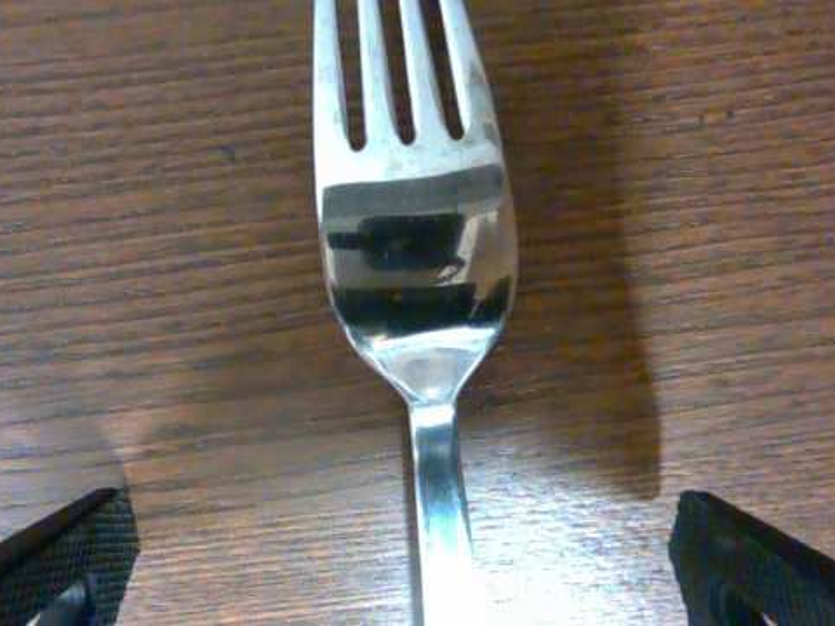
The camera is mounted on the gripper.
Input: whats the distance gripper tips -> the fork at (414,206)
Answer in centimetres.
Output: 5.3 cm
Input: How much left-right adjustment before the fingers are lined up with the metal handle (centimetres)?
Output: right 1.0 cm
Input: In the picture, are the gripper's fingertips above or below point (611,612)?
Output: above
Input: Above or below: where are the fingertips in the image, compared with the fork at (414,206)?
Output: below
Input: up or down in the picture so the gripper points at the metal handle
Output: down
